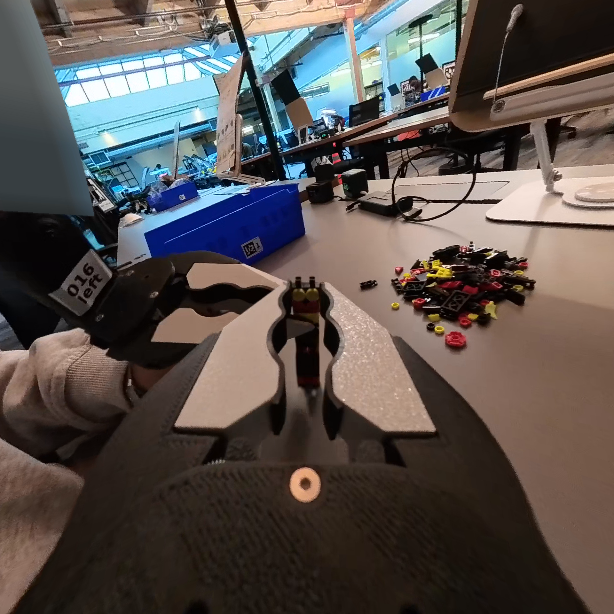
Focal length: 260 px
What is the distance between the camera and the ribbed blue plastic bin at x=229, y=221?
0.448 m
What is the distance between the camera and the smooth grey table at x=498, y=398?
0.174 m
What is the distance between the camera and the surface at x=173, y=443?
0.060 m
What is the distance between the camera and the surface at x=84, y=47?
4.190 m
